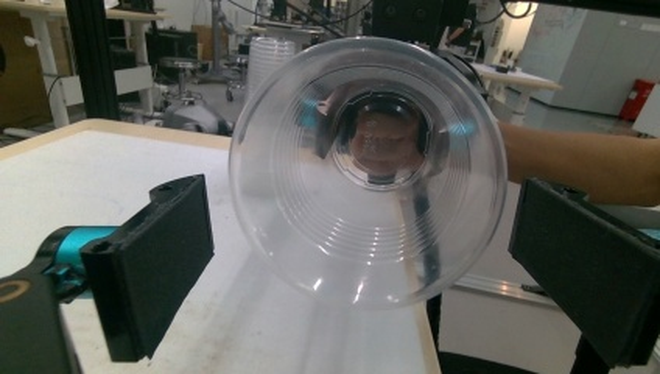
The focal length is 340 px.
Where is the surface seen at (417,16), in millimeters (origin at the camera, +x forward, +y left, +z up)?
(214, -56, 109)

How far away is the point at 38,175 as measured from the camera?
0.406 m

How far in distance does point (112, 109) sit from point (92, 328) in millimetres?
1265

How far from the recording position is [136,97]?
2.563 meters

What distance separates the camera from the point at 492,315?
3.858 feet

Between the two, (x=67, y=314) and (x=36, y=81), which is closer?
(x=67, y=314)

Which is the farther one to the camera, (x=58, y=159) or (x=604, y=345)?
(x=58, y=159)

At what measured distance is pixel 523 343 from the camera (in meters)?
1.076

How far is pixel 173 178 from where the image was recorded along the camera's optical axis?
0.446 metres

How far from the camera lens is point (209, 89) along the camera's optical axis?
3585 mm

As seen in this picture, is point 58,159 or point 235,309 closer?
point 235,309

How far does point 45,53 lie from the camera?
5.698ft

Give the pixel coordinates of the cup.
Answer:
[351,250]

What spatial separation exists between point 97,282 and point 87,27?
4.576 feet

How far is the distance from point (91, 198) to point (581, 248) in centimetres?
44.1

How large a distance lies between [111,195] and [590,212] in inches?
17.25

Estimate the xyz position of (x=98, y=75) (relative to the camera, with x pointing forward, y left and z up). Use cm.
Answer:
(116.9, 80.7, 38.9)

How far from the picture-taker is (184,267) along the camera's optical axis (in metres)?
0.082
